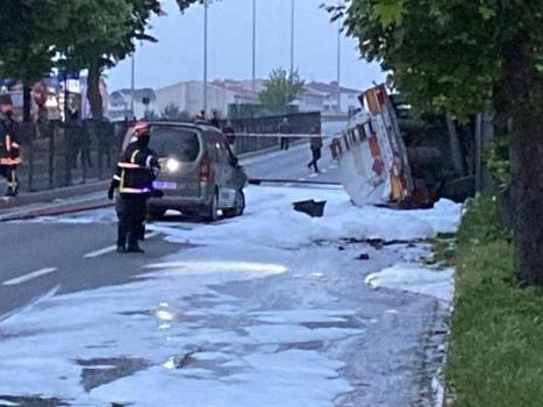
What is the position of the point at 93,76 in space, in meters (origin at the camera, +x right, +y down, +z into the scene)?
(-6.58, -4.71, 60.49)

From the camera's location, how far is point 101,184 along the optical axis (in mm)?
39464

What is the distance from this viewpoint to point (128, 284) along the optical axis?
17.4 m

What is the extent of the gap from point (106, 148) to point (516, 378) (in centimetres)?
3243

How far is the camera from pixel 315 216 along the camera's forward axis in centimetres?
2802

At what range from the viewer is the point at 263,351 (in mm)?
12664

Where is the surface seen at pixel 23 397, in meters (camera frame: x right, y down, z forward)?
(-1.60, 1.25, 10.55)

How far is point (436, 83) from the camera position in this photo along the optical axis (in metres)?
14.6

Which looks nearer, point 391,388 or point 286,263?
point 391,388

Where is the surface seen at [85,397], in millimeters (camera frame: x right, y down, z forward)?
(-1206, 1256, 10600)

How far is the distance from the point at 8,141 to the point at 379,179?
719 cm

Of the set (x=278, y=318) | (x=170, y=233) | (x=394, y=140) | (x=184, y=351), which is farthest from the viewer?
(x=394, y=140)

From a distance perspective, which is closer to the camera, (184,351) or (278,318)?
(184,351)

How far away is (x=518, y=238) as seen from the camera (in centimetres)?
1518

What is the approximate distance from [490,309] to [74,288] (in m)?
5.49

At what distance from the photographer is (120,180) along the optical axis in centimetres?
2087

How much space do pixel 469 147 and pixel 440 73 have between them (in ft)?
60.9

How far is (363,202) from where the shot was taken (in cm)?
3147

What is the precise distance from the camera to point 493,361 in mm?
10361

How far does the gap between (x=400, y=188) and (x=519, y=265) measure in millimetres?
15430

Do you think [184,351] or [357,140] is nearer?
[184,351]

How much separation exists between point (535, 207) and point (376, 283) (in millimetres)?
3505

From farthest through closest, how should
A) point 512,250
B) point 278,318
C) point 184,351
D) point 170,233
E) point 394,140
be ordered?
point 394,140, point 170,233, point 512,250, point 278,318, point 184,351
